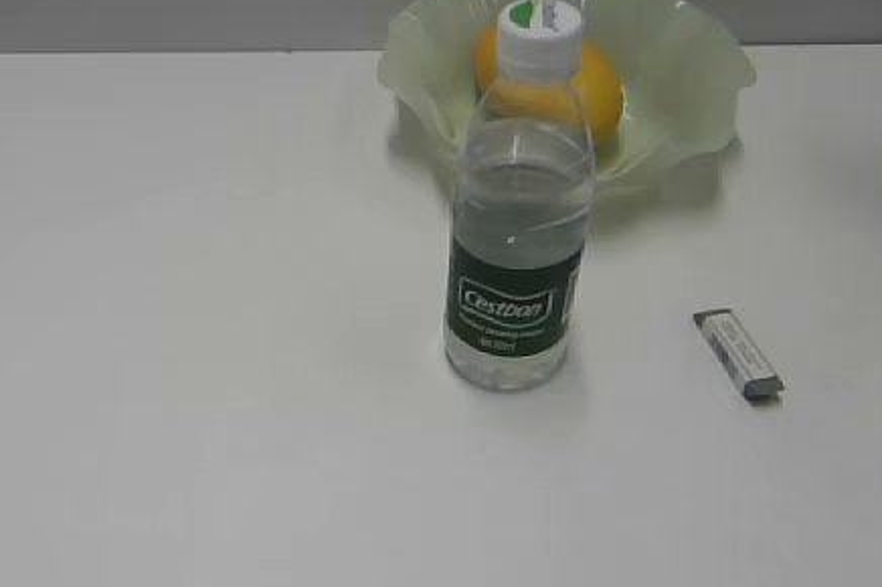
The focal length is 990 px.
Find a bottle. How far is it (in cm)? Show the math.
Location: (524, 175)
Edge pixels: (455, 187), (592, 201)
Apparent size = √((592 − 455)² + (201 − 187)²) = 138 px
Actual size ≈ 5.6 cm
Distance = focal length × actual size / apparent size = 990 × 5.6 / 138 = 40.2 cm
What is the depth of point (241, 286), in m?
0.528
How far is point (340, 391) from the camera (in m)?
0.476
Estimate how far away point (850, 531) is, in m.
0.421
